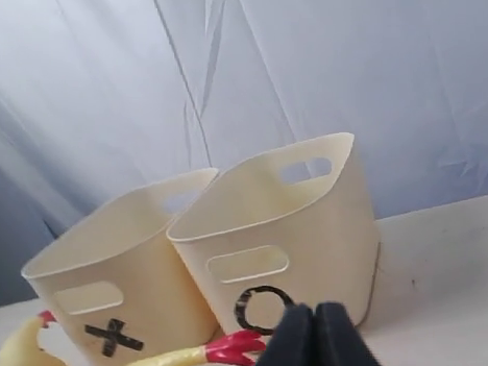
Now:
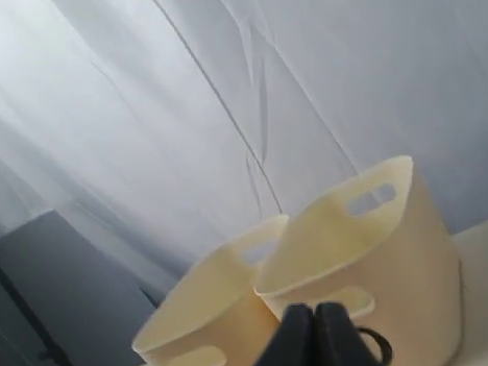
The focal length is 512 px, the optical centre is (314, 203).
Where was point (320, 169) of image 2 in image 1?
[259, 131]
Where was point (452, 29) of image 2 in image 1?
[416, 18]
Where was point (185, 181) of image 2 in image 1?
[113, 115]
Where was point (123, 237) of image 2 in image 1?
[34, 162]
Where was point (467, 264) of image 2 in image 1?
[384, 249]
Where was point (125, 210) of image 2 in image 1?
[41, 132]
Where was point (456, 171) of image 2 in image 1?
[391, 161]
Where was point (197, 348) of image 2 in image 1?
[93, 283]
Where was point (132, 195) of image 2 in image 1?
[52, 118]
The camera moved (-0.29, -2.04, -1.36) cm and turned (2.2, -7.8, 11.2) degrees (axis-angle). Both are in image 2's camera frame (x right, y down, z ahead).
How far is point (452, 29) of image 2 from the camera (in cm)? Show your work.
Match in image 1: (416, 18)
Lens distortion: small
Without the rotation = (416, 18) rotated by (-2.2, 7.8, -11.2) degrees = (451, 11)
Shift in y = 11 - 29 = -18 px
Pixels from centre = 11 - 203 = -192 px
Depth = (focal length * move down - pixels from centre * move ahead) / shift = (512 * (-2.04) - (-192) * (-1.36)) / (-18) = (-1044.48 - 261.12) / (-18) = -1305.6 / (-18) = 72.5 cm
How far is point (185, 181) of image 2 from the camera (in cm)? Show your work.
Match in image 1: (113, 115)
Lens distortion: small
Without the rotation = (113, 115) rotated by (-2.2, 7.8, -11.2) degrees = (180, 170)
Shift in y = 170 - 181 = -11 px
Pixels from centre = 170 - 203 = -33 px
Depth = (focal length * move down - pixels from centre * move ahead) / shift = (512 * (-2.04) - (-33) * (-1.36)) / (-11) = (-1044.48 - 44.88) / (-11) = -1089.36 / (-11) = 99.0 cm
